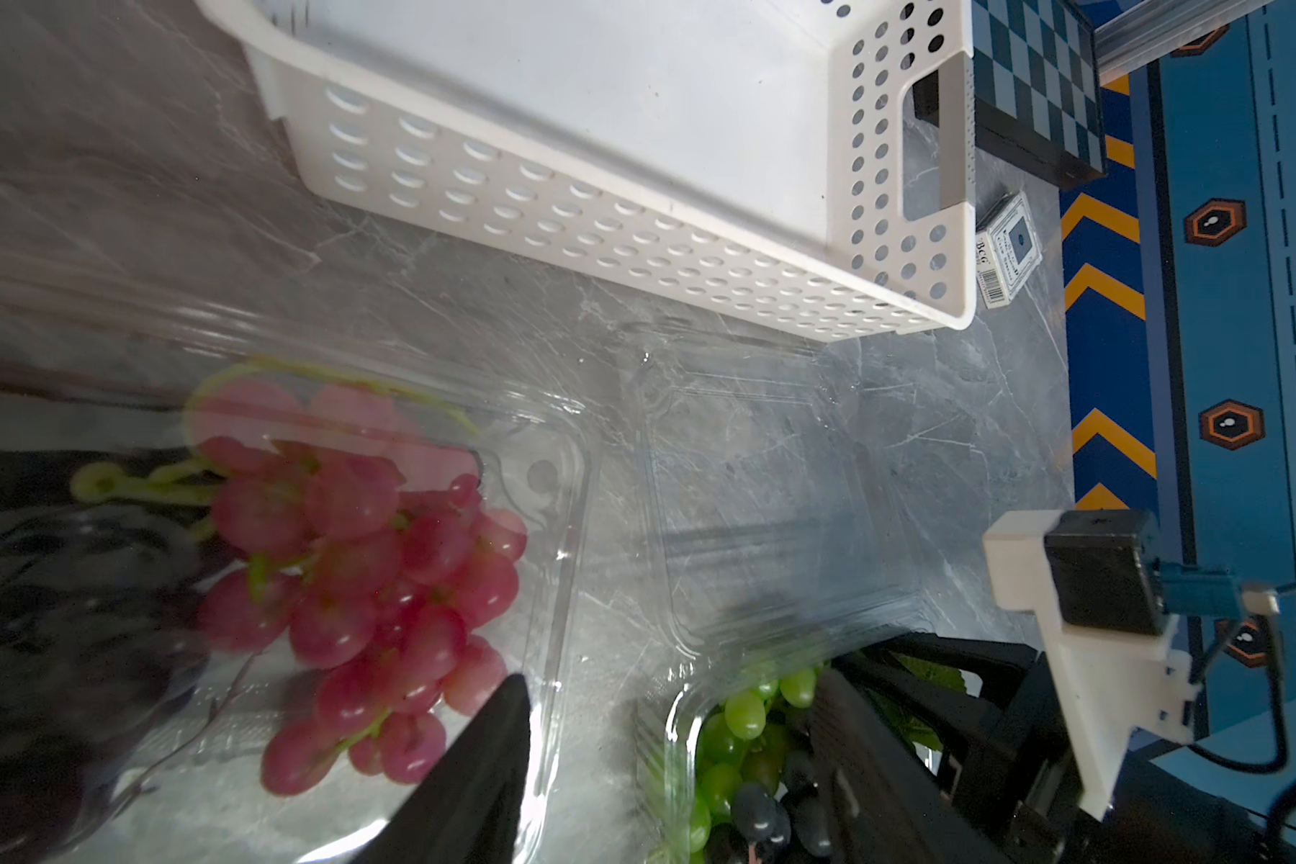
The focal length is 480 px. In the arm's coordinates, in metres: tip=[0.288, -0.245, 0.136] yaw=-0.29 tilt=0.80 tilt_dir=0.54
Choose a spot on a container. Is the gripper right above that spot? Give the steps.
Container: pixel (132, 667)
Spot straight below the gripper: (505, 585)
Gap right in the image ≈ -0.088 m
Gap up in the image ≈ 0.007 m (as if seen from straight overhead; perspective puts the point's pixel below the landing spot)
Image right, in the arm's axes = (cos(yaw), sin(yaw)) = (cos(-0.29), sin(-0.29)) = (0.958, -0.286)
Image up, in the arm's axes = (-sin(yaw), cos(yaw)) = (0.286, 0.958)
Move = gap right × image right + gap up × image up = -0.088 × (0.958, -0.286) + 0.007 × (0.286, 0.958) = (-0.082, 0.032) m
Goal = tip + move = (0.288, -0.245) + (-0.082, 0.032) = (0.206, -0.213) m
Length of the move = √((-0.082)² + 0.032²) = 0.088 m
Lined up (within 0.02 m)? 0.088 ≥ 0.02, so no
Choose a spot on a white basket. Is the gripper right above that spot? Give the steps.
White basket: pixel (669, 148)
Spot straight below the gripper: (505, 585)
Gap right in the image ≈ 0.074 m
Gap up in the image ≈ 0.195 m
Image right, in the arm's axes = (cos(yaw), sin(yaw)) = (cos(-0.29), sin(-0.29)) = (0.958, -0.286)
Image up, in the arm's axes = (-sin(yaw), cos(yaw)) = (0.286, 0.958)
Move = gap right × image right + gap up × image up = 0.074 × (0.958, -0.286) + 0.195 × (0.286, 0.958) = (0.127, 0.166) m
Goal = tip + move = (0.288, -0.245) + (0.127, 0.166) = (0.415, -0.079) m
Length of the move = √(0.127² + 0.166²) = 0.209 m
Lined up (within 0.02 m)? 0.209 ≥ 0.02, so no
